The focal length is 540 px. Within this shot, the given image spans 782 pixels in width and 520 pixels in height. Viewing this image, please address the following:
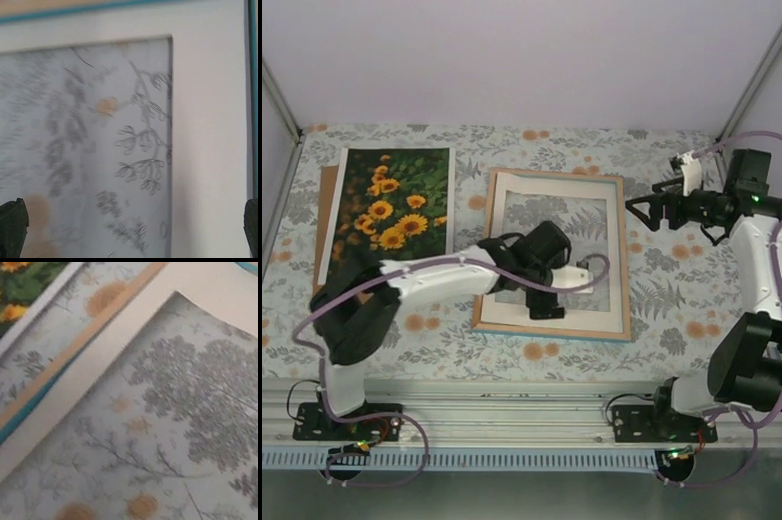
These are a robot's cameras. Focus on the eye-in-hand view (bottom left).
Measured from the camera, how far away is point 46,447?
0.44 m

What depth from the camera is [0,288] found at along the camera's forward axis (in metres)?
0.58

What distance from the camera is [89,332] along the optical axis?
1.544 ft

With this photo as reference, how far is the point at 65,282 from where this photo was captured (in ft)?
1.77

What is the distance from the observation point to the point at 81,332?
47.3cm

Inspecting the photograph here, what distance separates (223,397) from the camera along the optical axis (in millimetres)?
400

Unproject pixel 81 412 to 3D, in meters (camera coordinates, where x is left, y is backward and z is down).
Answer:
(0.038, -0.447, 0.018)

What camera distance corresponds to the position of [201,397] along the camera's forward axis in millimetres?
408

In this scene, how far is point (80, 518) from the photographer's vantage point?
1.288 ft

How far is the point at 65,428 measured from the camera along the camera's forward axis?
0.44 meters

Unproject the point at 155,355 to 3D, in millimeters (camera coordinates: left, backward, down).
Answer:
(-23, -449, -30)

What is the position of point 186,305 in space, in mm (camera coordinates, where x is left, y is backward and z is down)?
(-51, -465, -74)
